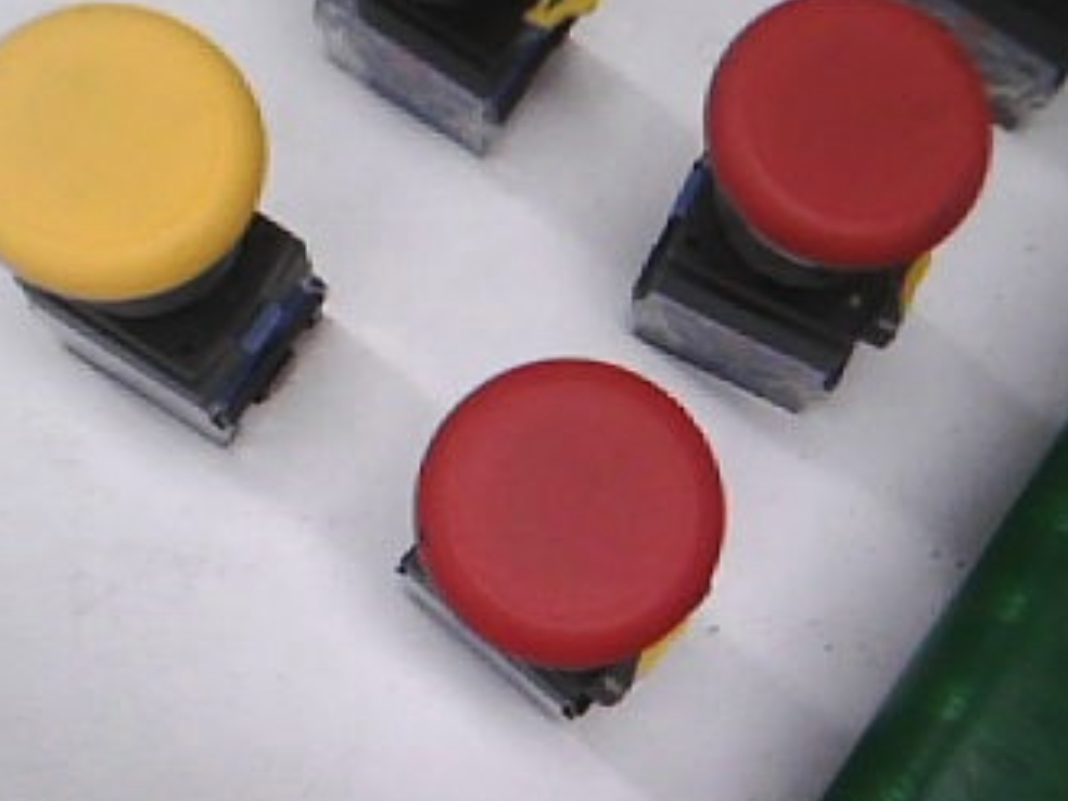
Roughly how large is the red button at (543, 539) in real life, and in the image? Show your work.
Real span ≈ 3.8 cm
Endpoints: (463, 620), (680, 403)
Apparent span = √((680 − 463)² + (620 − 403)²) = 307 px
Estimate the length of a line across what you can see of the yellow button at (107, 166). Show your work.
Real span ≈ 3.8 cm
Endpoints: (107, 4), (107, 301)
Apparent span = 301 − 4 = 297 px
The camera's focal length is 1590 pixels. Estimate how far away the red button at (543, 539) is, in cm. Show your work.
Distance = focal length × real span / apparent span = 1590 × 3.8 / 307 = 19.7 cm
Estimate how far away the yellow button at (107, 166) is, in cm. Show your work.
Distance = focal length × real span / apparent span = 1590 × 3.8 / 297 = 20.3 cm
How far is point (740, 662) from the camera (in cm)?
26.7
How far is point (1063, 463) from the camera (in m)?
0.21
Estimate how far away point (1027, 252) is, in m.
0.29
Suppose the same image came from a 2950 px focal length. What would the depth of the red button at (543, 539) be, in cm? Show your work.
Distance = focal length × real span / apparent span = 2950 × 3.8 / 307 = 36.5 cm
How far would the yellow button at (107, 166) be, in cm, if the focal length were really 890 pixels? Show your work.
Distance = focal length × real span / apparent span = 890 × 3.8 / 297 = 11.4 cm
